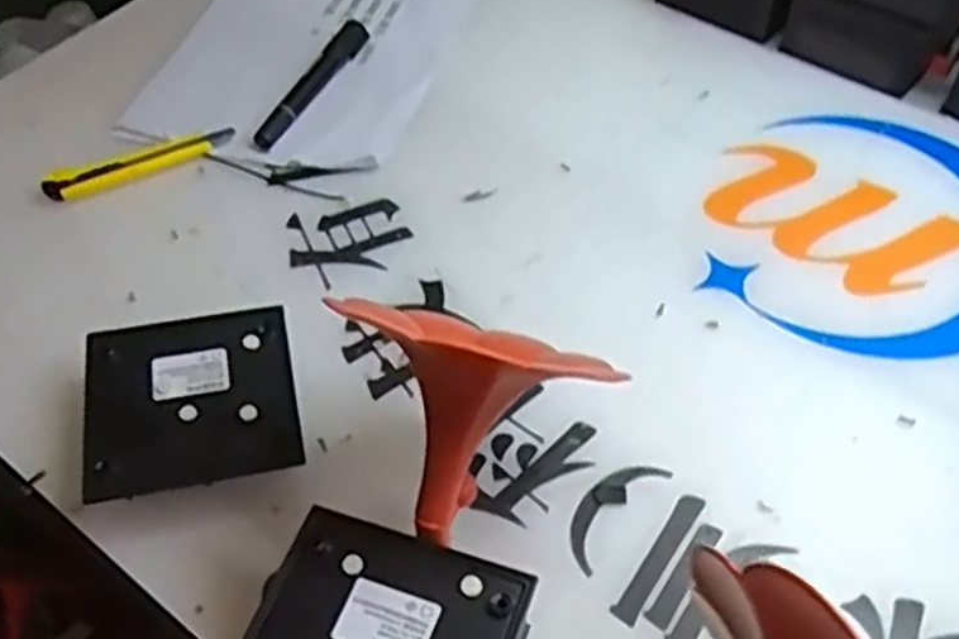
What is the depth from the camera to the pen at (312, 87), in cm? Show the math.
Edges: (363, 24), (257, 148)
True span across the view ≈ 12.1 cm
Span in pixels = sqrt((363 - 257)^2 + (148 - 24)^2) = 163 px
Focal length ≈ 900 px
Depth = focal length * true span / span in pixels = 900 * 12.1 / 163 = 66.8 cm
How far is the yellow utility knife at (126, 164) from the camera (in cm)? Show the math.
Edges: (42, 190), (231, 138)
True span across the view ≈ 13.6 cm
Span in pixels = sqrt((231 - 42)^2 + (190 - 138)^2) = 196 px
Depth = focal length * true span / span in pixels = 900 * 13.6 / 196 = 62.4 cm
